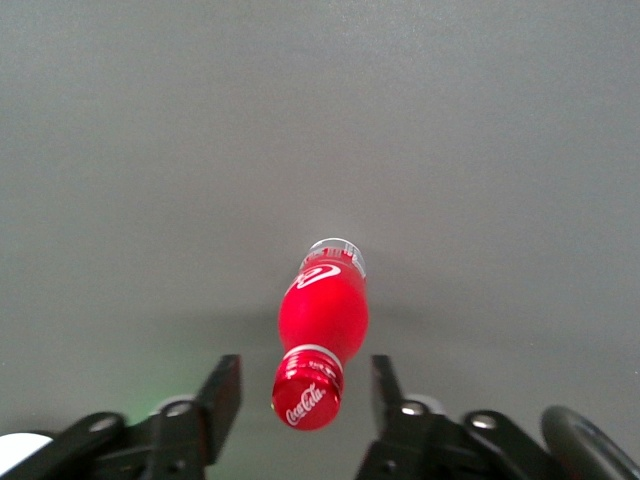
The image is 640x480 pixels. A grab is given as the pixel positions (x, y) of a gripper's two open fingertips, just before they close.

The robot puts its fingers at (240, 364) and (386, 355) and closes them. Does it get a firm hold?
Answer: Yes

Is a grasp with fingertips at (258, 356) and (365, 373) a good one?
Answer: Yes

